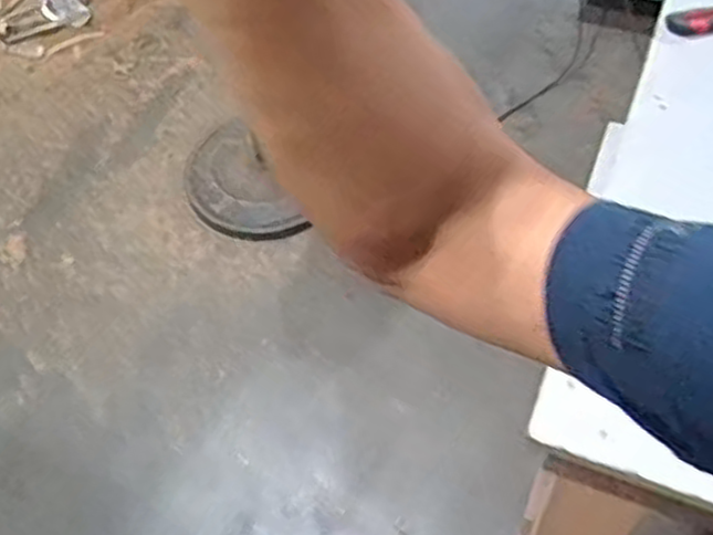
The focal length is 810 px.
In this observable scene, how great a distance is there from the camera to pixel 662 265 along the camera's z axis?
28.3 cm

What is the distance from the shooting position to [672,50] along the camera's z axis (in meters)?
1.18

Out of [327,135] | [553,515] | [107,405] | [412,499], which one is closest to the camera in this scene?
[327,135]

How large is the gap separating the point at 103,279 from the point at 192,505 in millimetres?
618

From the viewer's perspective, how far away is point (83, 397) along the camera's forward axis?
71.14 inches

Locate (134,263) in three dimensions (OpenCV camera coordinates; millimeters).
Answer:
(-545, -10, 1981)

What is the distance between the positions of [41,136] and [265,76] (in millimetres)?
2246

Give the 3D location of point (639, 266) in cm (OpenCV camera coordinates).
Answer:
(9.9, 0.0, 28.5)

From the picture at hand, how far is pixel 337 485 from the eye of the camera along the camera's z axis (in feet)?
5.46

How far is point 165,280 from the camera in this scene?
6.352 ft

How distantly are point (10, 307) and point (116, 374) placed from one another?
1.145 ft

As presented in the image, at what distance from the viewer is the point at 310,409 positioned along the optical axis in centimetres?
177.3

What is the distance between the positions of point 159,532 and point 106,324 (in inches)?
20.60

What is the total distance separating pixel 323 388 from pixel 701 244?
5.062 ft

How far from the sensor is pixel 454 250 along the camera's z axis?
1.060ft

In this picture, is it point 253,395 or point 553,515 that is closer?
point 553,515

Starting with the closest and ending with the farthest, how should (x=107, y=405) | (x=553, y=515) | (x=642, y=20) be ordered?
(x=553, y=515) < (x=107, y=405) < (x=642, y=20)

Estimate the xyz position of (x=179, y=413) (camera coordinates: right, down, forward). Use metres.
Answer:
(-0.390, 0.322, 1.787)

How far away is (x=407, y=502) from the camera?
1618mm

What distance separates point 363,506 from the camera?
161.3 cm

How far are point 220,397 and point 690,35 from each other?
118.7 cm

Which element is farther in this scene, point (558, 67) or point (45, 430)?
point (558, 67)
